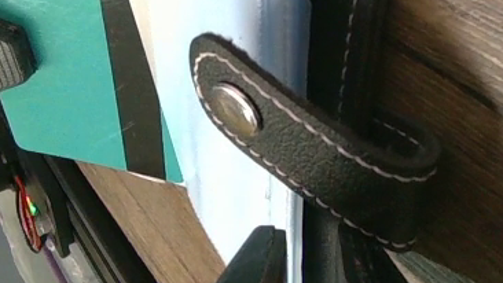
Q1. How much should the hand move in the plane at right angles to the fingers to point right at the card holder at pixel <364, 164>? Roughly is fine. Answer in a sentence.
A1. In the wrist camera view, aligning the jaws with the card holder at pixel <364, 164> takes a move of 1cm right and 3cm up.

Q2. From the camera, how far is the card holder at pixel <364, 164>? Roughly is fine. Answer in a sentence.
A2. From the lens, the card holder at pixel <364, 164> is about 7cm away.

